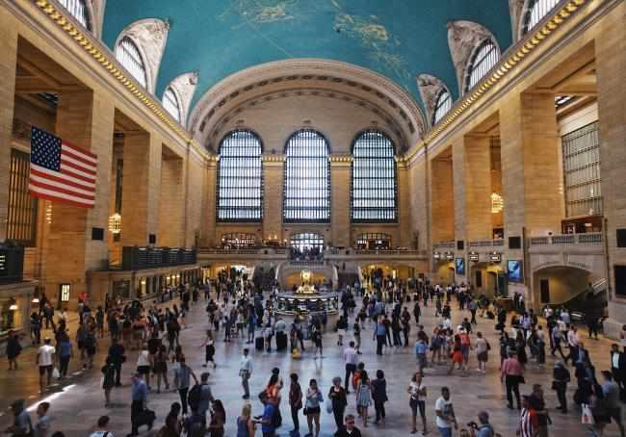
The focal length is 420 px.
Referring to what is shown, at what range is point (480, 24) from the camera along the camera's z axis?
22703mm

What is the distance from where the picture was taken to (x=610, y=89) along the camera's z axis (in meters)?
14.2

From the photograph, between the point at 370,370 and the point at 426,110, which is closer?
the point at 370,370

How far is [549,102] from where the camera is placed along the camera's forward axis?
786 inches

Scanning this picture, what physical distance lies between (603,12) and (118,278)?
21.6 meters

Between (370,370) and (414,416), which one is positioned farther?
(370,370)

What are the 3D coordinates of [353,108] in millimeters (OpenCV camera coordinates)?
(4132, -11133, 42625)

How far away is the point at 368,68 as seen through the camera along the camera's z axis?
35.2m

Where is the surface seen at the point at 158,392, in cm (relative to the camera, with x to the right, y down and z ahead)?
(-305, 343, 833)

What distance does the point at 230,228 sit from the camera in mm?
42812

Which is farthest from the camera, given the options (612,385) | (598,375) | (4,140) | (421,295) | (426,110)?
(426,110)

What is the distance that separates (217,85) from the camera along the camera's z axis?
114ft

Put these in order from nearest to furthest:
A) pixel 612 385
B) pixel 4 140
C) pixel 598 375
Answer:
pixel 612 385 < pixel 598 375 < pixel 4 140

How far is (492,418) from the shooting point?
7.09 m

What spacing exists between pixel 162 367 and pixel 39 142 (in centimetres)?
1087

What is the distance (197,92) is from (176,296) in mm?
16809

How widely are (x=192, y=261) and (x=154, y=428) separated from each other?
25847 millimetres

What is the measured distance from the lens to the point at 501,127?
21875 millimetres

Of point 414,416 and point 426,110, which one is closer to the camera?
point 414,416

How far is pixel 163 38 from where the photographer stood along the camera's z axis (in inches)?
984

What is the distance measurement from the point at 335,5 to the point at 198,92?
13.0 metres

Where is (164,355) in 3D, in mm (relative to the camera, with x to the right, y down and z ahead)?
(-2905, 2679, 8242)

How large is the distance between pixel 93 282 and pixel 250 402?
13.9 metres
